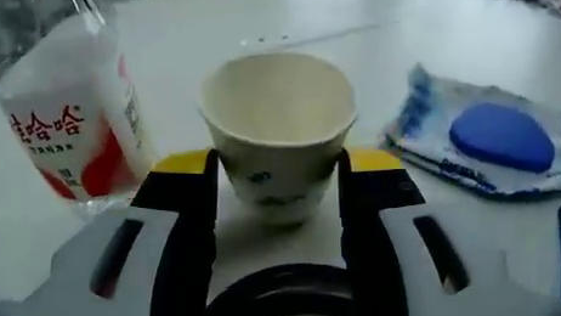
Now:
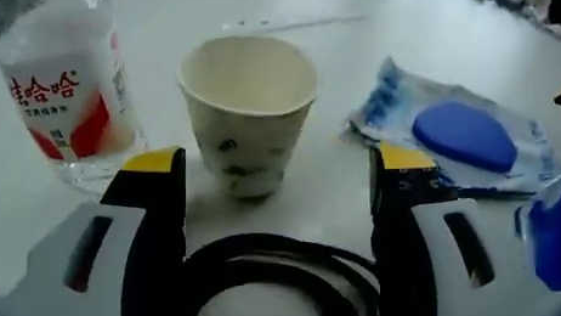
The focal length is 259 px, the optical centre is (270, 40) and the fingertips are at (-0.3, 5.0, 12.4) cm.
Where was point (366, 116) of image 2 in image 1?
[402, 127]
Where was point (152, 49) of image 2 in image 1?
[169, 73]
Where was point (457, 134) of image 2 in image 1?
[494, 136]
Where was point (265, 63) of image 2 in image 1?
[293, 80]
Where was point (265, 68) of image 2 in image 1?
[294, 86]
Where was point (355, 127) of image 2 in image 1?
[391, 140]
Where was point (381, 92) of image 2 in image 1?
[415, 101]
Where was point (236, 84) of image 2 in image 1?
[263, 106]
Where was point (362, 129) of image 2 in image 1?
[398, 142]
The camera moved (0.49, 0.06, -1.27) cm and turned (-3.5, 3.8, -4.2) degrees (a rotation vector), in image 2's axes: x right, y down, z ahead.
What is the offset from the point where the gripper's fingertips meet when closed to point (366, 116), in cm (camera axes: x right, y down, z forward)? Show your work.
In image 1: (402, 127)
Lens distortion: too large to triangulate
Depth ≈ 18.7 cm
Right of the camera ≈ 7.6 cm
Down from the camera ≈ 5.9 cm
From the fingertips = (right, down, depth) - fingertips = (7.6, 5.9, 18.7) - (-0.3, 5.0, 12.4) = (7.9, 0.9, 6.3) cm
Between the fingers? no
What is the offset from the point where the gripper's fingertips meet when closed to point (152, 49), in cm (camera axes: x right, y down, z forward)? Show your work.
In image 1: (169, 73)
Lens distortion: small
Without the rotation = (169, 73) rotated by (3.5, -3.8, 4.2) degrees = (148, 49)
Parallax in x = 148 - 152 = -4 px, too small to triangulate
Depth ≈ 30.3 cm
Right of the camera ≈ -14.9 cm
Down from the camera ≈ 1.1 cm
From the fingertips = (right, down, depth) - fingertips = (-14.9, 1.1, 30.3) - (-0.3, 5.0, 12.4) = (-14.6, -3.9, 17.9) cm
Between the fingers? no
